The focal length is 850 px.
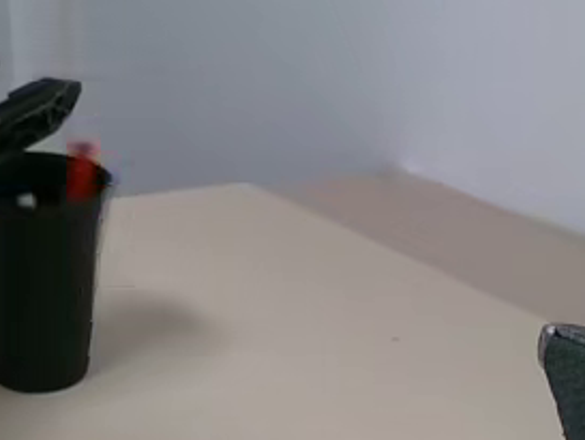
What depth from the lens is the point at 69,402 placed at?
42.9cm

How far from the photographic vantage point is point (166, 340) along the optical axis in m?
0.509

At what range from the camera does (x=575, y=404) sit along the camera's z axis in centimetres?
9.8

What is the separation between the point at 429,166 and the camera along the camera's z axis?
2.906 ft

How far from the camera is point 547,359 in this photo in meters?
0.104

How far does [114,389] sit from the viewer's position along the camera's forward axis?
1.463 ft

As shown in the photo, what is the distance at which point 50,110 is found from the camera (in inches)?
15.89

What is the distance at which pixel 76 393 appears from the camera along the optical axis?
44.0 cm
